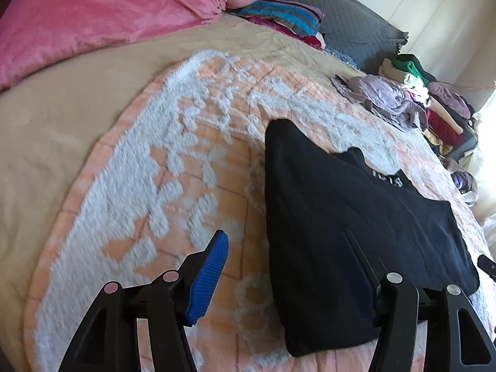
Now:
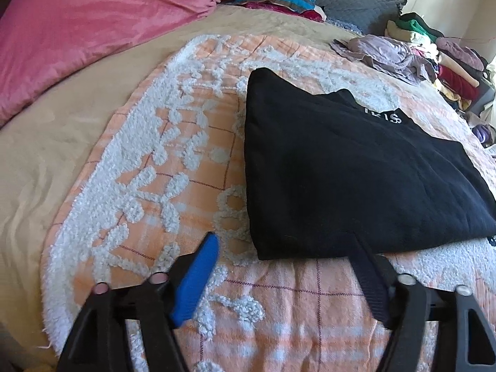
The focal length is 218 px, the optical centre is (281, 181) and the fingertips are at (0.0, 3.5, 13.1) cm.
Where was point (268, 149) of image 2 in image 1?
[293, 232]
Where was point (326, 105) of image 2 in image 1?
[340, 168]
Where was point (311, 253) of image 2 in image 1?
[331, 345]
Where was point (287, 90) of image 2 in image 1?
[306, 148]
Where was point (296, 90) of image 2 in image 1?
[314, 148]
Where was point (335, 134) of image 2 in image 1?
[351, 208]
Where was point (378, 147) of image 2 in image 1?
[388, 224]
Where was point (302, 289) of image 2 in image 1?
out of view
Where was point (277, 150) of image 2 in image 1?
[301, 233]
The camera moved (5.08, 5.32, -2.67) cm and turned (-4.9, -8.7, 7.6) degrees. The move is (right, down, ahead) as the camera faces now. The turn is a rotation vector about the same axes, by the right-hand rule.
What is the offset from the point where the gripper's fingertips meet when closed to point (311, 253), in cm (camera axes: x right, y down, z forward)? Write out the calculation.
Match in image 1: (331, 345)
Lens distortion: too large to triangulate
Depth ≈ 14.0 cm
Right of the camera ≈ 2.0 cm
Down from the camera ≈ 4.8 cm
Offset = (right, down, depth) - fingertips = (2.0, 4.8, 14.0) - (0.0, 3.5, 13.1) = (2.0, 1.3, 0.9) cm
Is that point where the fingertips would close? maybe
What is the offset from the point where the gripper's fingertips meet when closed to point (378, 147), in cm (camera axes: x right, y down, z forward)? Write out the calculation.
Match in image 1: (388, 224)
Lens distortion: too large to triangulate
Depth ≈ 23.9 cm
Right of the camera ≈ 11.6 cm
Down from the camera ≈ -4.1 cm
Offset = (right, down, depth) - fingertips = (11.6, -4.1, 23.9) - (0.0, 3.5, 13.1) = (11.6, -7.6, 10.8) cm
Is that point where the fingertips would close? no
